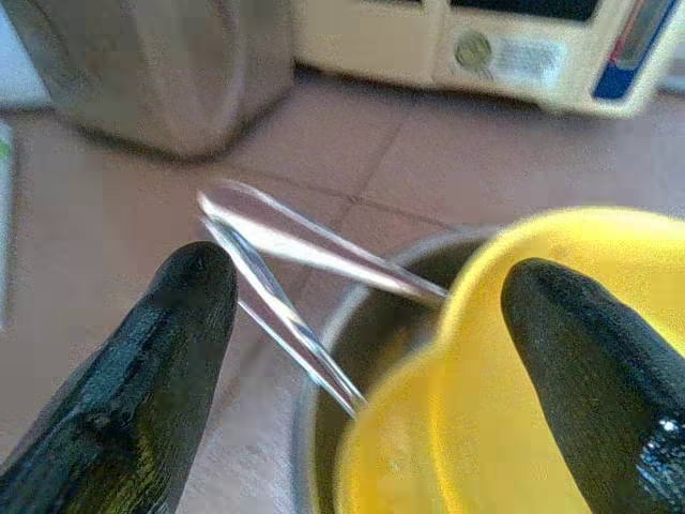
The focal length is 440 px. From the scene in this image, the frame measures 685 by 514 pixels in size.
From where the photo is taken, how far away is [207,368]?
0.079 m

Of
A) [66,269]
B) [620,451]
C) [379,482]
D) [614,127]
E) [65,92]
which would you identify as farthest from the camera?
[614,127]

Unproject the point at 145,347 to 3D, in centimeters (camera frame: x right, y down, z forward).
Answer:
(-3.1, 1.4, 6.4)

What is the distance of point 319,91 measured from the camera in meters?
0.287

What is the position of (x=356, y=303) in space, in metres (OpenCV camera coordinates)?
(0.003, 0.017, 0.152)

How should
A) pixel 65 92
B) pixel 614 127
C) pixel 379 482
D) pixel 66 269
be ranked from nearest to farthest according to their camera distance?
pixel 379 482 → pixel 66 269 → pixel 65 92 → pixel 614 127

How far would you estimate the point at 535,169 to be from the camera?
0.244 meters

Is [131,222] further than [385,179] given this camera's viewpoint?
No

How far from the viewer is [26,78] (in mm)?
248

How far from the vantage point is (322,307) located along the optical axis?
176 mm

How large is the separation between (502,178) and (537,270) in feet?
0.526

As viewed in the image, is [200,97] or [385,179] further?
[385,179]

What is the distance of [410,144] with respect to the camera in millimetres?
255

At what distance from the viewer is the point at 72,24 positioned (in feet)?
0.608

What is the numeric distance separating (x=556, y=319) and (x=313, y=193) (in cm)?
16.2

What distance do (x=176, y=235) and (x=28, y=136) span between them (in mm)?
127

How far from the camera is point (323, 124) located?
26.4 centimetres

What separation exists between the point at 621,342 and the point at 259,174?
198 millimetres

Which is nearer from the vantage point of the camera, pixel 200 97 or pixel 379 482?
pixel 379 482

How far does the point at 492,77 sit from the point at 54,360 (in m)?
0.257

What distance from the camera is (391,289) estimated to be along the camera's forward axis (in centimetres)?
15.5

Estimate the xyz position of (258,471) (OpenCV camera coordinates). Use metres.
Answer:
(-0.029, 0.069, 0.137)

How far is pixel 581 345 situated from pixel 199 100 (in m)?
0.195
